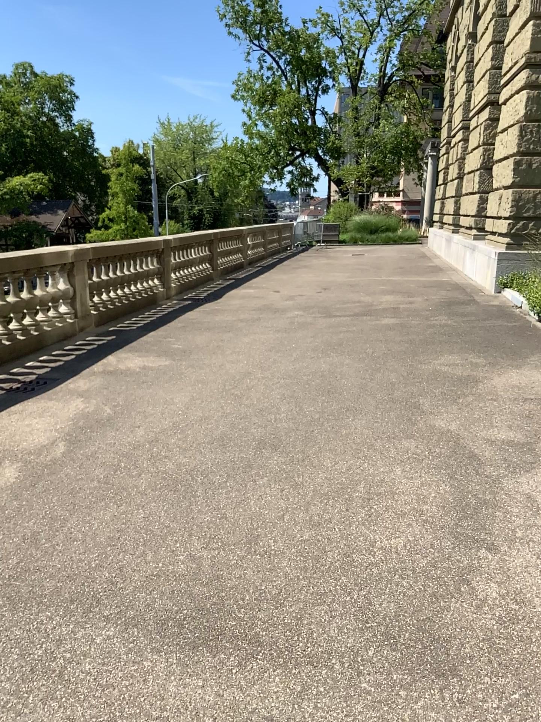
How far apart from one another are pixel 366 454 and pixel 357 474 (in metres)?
0.28

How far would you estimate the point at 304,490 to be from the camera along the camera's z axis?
10.7ft

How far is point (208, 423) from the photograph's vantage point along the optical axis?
427 centimetres

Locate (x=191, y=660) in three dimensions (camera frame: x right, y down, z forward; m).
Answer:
(-0.27, 1.05, 2.07)

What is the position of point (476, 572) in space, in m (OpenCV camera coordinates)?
(0.87, 0.92, 2.53)

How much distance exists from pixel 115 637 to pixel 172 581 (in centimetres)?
36

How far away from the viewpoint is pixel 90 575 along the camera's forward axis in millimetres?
2529

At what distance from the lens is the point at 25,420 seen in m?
4.48

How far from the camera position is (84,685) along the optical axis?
1.95 meters

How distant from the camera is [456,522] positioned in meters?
2.91

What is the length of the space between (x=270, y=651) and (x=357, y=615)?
381 millimetres

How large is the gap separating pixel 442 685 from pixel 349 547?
82 centimetres

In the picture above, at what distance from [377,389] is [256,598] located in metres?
2.79

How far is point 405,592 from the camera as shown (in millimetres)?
2410

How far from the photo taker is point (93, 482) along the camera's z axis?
336 cm

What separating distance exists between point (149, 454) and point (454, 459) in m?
1.85

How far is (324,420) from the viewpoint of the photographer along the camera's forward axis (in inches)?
169

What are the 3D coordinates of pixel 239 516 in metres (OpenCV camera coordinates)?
(-0.15, 0.81, 3.00)
